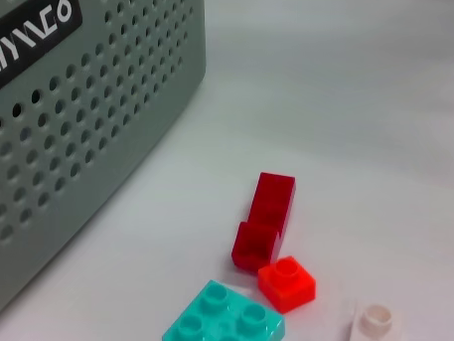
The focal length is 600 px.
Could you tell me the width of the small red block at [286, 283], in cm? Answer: 1.8 cm.
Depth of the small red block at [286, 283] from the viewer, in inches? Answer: 8.8 in.
